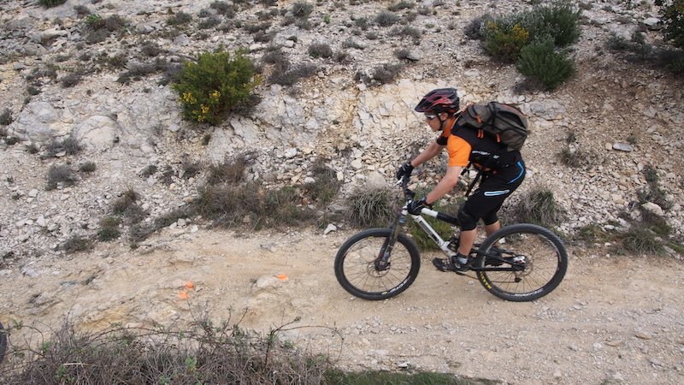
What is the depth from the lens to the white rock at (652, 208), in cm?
654.3
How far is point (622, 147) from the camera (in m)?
7.477
